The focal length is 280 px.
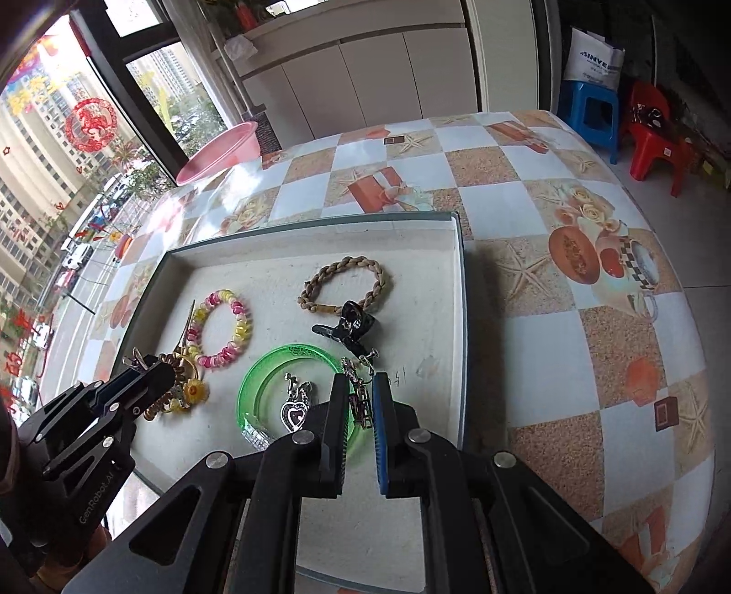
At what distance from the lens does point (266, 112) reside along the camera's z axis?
112.3 cm

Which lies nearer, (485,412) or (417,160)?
(485,412)

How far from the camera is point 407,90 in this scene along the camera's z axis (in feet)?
3.30

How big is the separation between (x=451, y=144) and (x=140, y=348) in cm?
39.3

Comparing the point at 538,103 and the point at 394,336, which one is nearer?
the point at 394,336

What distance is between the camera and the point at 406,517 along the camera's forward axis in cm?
11.5

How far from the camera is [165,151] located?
0.83 metres

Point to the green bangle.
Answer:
[249,384]

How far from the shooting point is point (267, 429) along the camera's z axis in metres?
0.16

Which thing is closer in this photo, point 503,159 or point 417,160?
point 503,159

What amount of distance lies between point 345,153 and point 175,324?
0.892ft

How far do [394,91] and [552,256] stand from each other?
132.0 cm

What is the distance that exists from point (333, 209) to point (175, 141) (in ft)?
3.80

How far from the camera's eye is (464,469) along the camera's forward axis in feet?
0.23

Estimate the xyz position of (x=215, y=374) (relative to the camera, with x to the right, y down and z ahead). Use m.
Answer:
(-0.107, 0.047, 0.189)

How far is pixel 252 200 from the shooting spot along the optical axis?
1.009 feet

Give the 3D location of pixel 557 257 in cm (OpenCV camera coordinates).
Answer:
(14.2, -3.9, 16.1)

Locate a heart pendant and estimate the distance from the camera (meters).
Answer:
[295,414], 0.152 meters

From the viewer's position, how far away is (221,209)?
324mm

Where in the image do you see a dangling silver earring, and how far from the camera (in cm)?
(361, 407), 12.5 cm
